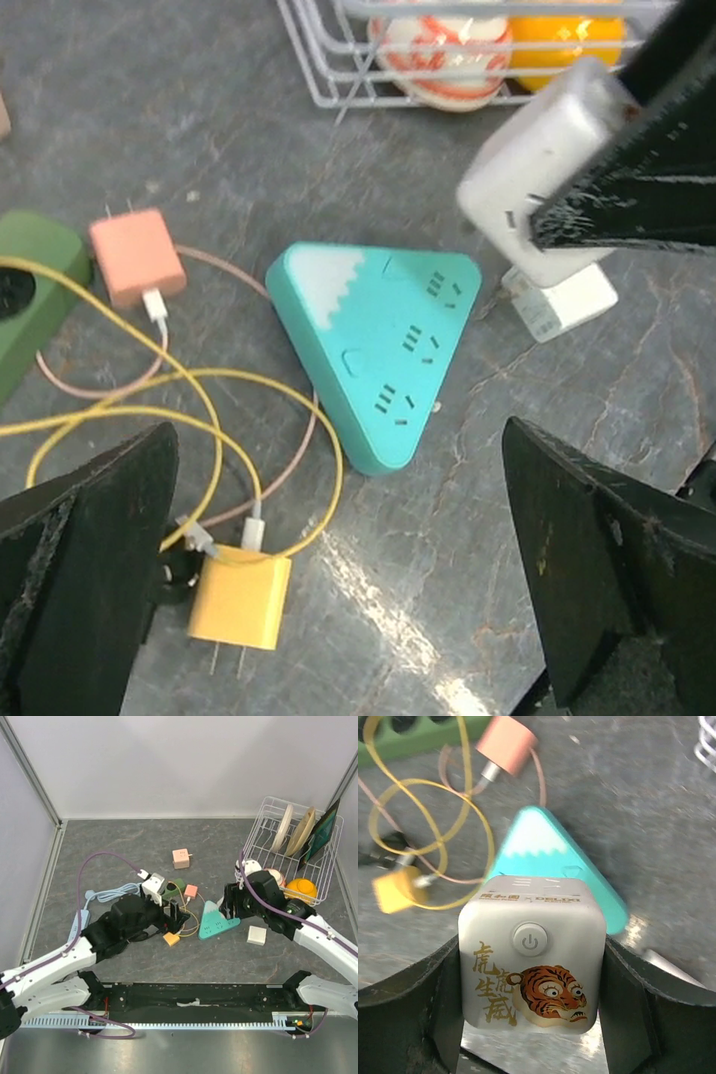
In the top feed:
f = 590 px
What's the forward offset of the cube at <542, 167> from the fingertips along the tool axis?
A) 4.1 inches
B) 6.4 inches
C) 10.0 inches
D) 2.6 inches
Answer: A) 4.1 inches
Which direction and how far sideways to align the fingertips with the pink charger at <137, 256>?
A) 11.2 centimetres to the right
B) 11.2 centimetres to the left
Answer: B) 11.2 centimetres to the left
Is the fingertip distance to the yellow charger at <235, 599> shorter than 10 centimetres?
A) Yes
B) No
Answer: B) No
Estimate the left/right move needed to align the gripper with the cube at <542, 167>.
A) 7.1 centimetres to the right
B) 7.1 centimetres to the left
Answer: A) 7.1 centimetres to the right
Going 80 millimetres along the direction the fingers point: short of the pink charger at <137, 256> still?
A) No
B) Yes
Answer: B) Yes
